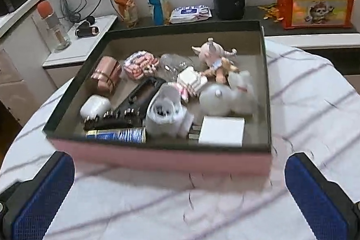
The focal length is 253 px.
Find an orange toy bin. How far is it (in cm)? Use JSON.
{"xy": [315, 7], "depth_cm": 88.6}
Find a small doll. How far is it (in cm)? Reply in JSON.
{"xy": [216, 58], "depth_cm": 37.4}
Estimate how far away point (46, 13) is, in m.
1.024
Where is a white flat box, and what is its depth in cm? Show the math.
Pixel: (221, 130)
Opposite edges: (201, 129), (243, 133)
Apparent span = √((243 - 201)² + (133 - 129)²) = 42 px
Physical span ≈ 4.9 cm
Distance = focal length · physical span / apparent span = 253 · 4.9 / 42 = 29.5 cm
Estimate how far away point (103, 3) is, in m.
1.273
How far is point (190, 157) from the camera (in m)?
0.250
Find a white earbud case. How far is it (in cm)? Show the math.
Pixel: (95, 108)
Opposite edges: (83, 119), (106, 97)
Apparent span = √((106 - 83)² + (119 - 97)²) = 32 px
Physical span ≈ 4.7 cm
Distance = focal length · physical span / apparent span = 253 · 4.7 / 32 = 37.2 cm
